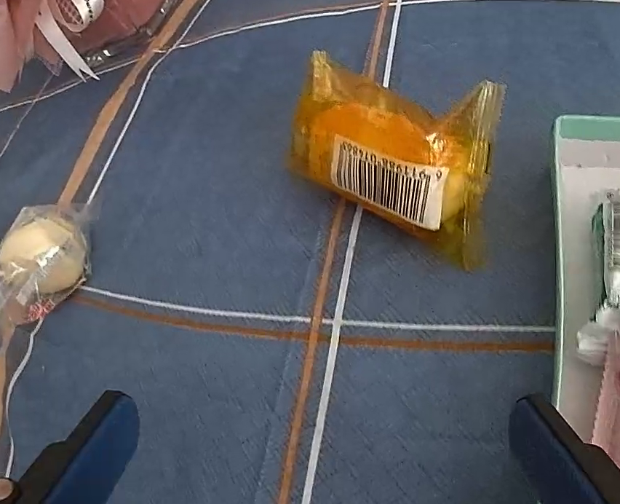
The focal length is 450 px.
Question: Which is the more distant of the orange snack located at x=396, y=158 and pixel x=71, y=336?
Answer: pixel x=71, y=336

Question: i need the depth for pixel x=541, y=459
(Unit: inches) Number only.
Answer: 3.2

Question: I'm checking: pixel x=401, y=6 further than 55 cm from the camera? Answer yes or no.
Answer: no

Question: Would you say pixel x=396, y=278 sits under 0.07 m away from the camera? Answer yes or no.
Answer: no

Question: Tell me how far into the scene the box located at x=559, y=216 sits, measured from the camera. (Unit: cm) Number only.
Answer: 14.0

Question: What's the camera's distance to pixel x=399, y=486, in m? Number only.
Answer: 0.144

